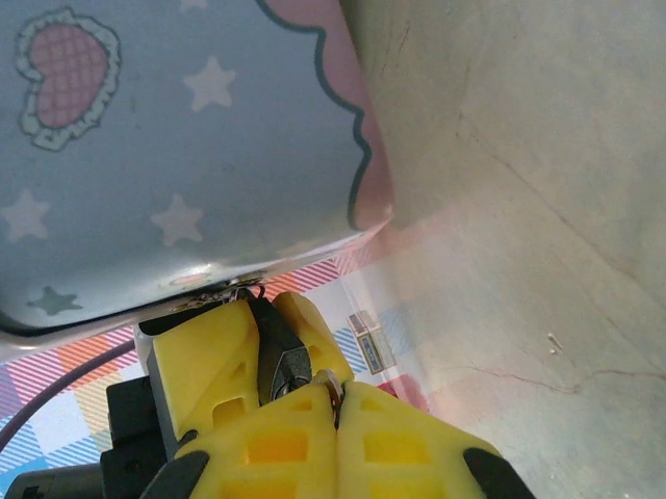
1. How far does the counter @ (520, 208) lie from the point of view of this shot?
7.3 cm, roughly.
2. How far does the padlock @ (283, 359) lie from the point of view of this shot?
12.5 cm, roughly.
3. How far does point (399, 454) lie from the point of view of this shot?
7.2 cm, roughly.
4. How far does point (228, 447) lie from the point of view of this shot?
6.5 cm, roughly.
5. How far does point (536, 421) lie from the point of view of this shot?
10.7 cm, roughly.
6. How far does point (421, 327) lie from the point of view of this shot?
19.9 cm, roughly.
